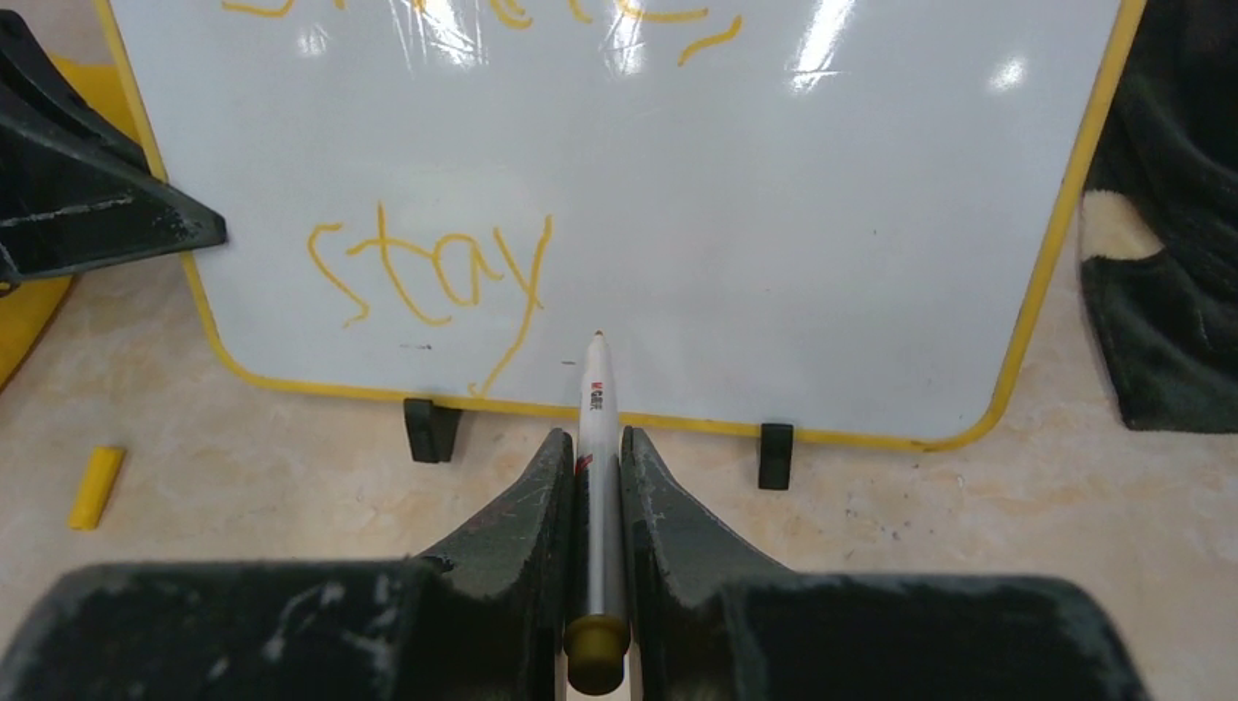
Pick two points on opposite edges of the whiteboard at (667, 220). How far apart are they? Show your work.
Real size ~ 31.9 cm
Endpoints: (227, 220), (1048, 220)
Size in the image = 1048 - 227 = 821 px
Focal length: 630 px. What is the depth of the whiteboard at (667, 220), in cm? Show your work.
Depth = focal length * real size / size in the image = 630 * 31.9 / 821 = 24.5 cm
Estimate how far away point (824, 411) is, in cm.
26.0
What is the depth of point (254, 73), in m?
0.236
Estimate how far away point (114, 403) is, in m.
0.336
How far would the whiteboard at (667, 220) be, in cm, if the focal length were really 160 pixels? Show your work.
Depth = focal length * real size / size in the image = 160 * 31.9 / 821 = 6.2 cm
